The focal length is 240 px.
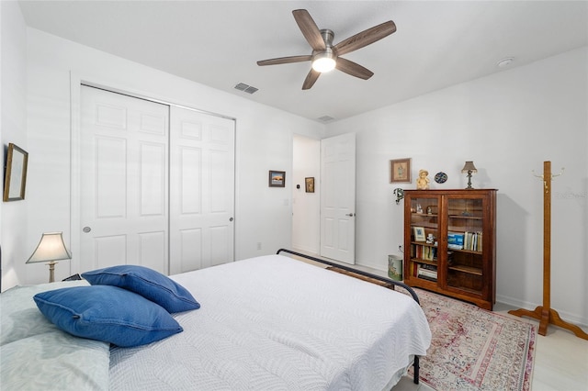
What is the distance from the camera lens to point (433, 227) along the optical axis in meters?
3.18

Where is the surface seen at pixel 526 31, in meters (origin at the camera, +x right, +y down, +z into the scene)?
(2.04, -1.44, 2.12)

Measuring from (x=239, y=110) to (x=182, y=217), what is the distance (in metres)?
1.75

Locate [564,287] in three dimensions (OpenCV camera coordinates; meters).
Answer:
(2.74, 0.94, 2.45)

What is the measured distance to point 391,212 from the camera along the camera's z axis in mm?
3842

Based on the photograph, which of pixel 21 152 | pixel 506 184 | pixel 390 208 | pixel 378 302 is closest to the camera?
pixel 378 302

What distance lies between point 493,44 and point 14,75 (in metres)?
4.03

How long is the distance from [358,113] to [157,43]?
10.2ft

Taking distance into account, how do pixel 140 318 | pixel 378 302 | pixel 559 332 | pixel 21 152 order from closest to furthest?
pixel 140 318
pixel 378 302
pixel 21 152
pixel 559 332

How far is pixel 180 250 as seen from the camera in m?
3.09

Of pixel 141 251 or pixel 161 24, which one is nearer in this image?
pixel 161 24

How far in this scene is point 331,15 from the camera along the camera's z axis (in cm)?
193

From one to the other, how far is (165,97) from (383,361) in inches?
130

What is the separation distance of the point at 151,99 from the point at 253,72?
124 cm

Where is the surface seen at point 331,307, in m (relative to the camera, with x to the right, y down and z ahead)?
(0.22, 0.65, 1.40)

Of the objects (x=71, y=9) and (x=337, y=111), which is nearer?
(x=71, y=9)

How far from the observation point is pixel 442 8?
187 centimetres

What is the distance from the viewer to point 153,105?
2.89m

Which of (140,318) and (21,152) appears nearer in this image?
(140,318)

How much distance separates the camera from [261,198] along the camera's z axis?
391cm

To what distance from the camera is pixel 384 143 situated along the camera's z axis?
395cm

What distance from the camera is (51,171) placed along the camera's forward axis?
7.35 ft

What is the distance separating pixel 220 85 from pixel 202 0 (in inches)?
57.0
